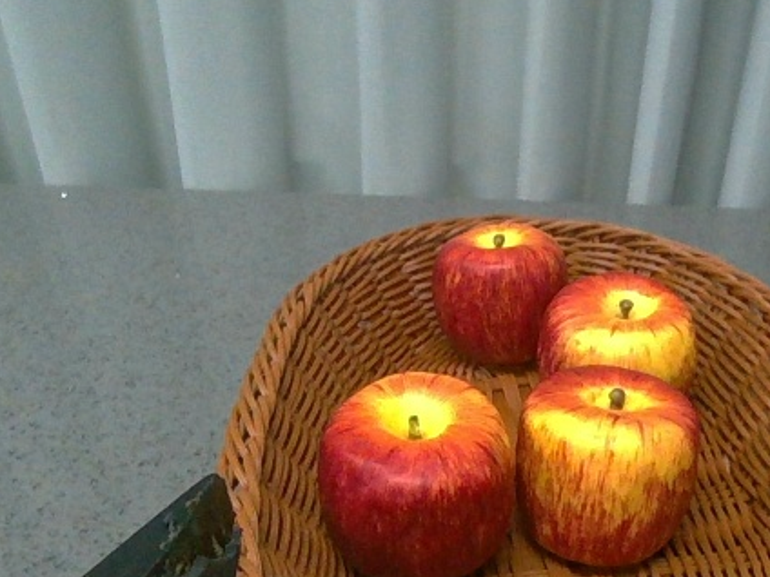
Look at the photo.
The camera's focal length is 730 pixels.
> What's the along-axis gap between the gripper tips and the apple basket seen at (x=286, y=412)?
15.0 cm
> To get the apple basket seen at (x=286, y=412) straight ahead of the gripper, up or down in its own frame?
down
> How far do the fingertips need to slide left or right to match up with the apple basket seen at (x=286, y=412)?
7.5 cm left
